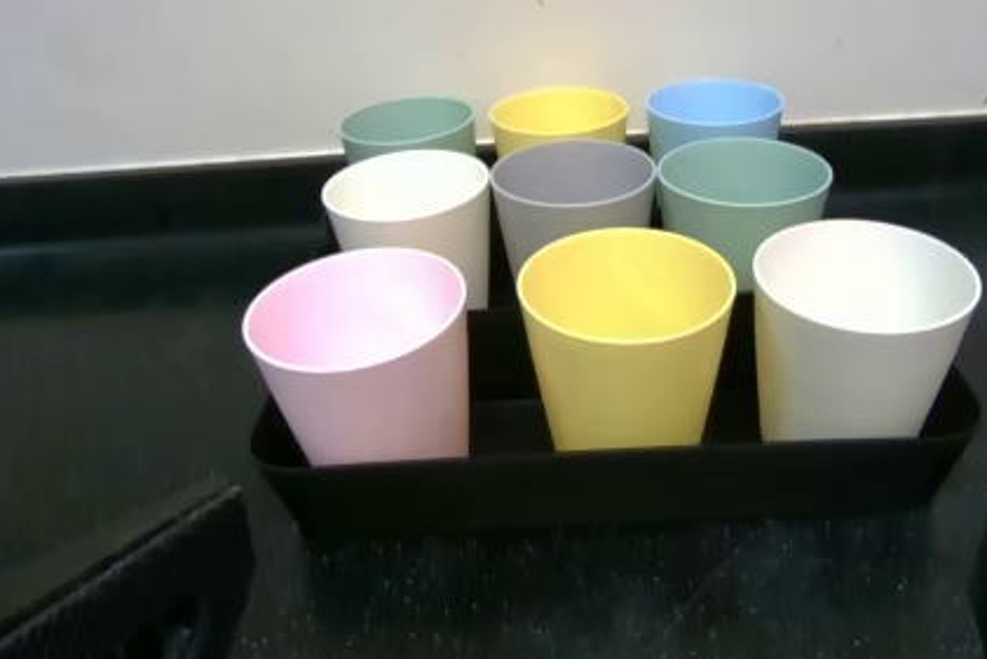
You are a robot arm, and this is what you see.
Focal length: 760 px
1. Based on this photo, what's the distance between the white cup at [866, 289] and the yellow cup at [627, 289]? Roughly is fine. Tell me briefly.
distance from the white cup at [866, 289] to the yellow cup at [627, 289] is roughly 9cm
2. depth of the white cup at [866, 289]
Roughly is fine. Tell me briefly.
The depth of the white cup at [866, 289] is 29cm.
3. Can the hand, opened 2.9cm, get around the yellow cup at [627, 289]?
No.
